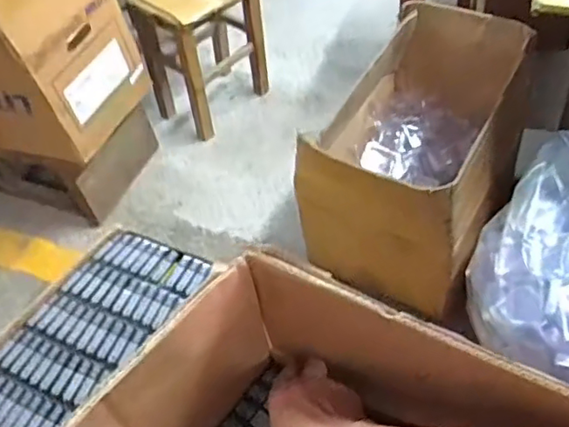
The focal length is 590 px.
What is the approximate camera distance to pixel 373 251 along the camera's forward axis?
1.422 m

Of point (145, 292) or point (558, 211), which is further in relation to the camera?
point (558, 211)

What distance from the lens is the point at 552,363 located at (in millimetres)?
1034

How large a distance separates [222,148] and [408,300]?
0.969 metres

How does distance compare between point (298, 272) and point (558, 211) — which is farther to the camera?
point (558, 211)

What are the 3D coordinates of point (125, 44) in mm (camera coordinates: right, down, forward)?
(-415, -447, 1632)

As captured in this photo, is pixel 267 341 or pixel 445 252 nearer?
pixel 267 341

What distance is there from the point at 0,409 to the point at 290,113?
138.3 centimetres

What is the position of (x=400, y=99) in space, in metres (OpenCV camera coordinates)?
(0.350, -0.346, 1.755)

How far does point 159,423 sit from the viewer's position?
19.38 inches

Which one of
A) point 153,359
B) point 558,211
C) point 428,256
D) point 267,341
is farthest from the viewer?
point 428,256

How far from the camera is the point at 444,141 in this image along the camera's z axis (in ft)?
5.839

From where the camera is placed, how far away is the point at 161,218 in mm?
1877

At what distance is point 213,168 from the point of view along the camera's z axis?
2119 millimetres

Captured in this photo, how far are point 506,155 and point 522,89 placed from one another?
26.8 cm

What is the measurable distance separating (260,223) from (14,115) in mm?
683

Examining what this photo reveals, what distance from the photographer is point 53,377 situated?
98.9 cm

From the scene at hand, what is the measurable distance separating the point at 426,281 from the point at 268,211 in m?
0.598

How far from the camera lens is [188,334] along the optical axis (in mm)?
463

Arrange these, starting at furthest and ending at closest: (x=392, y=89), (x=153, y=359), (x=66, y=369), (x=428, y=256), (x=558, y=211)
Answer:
1. (x=392, y=89)
2. (x=428, y=256)
3. (x=558, y=211)
4. (x=66, y=369)
5. (x=153, y=359)

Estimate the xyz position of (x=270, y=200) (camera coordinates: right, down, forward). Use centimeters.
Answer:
(-4.0, -4.1, 184.4)

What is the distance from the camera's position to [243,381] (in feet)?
1.913

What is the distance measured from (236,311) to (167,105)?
1.712 metres
